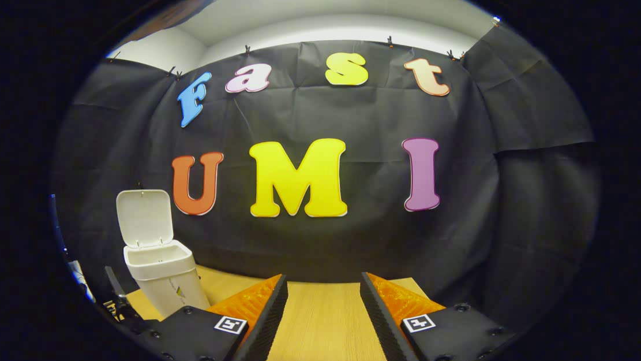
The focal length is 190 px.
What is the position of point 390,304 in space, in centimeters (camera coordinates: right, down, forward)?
(4.3, 8.5, 8.3)

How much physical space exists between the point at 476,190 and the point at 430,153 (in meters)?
0.303

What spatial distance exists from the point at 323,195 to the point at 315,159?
153 mm

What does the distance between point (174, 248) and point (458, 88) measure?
1.478 m

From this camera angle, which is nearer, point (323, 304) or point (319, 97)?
point (323, 304)

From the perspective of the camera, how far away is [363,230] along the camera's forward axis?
64.2cm

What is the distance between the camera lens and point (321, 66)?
0.728 meters

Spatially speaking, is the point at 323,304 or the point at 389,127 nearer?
the point at 323,304

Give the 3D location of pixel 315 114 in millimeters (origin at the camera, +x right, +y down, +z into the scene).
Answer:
(-22, -300, 696)

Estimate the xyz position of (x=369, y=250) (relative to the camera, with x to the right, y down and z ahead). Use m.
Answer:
(0.190, 0.305, 0.655)

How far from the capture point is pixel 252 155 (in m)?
0.698

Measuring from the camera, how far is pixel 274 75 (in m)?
0.742

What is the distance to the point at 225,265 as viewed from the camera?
700 mm

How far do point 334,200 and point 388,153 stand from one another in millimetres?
281

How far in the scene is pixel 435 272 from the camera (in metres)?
0.624

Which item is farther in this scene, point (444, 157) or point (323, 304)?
point (444, 157)

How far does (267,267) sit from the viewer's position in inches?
26.83

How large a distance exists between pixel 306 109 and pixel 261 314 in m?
0.751

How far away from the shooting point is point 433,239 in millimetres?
633

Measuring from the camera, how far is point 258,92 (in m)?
0.732

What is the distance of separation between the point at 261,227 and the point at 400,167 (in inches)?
23.08
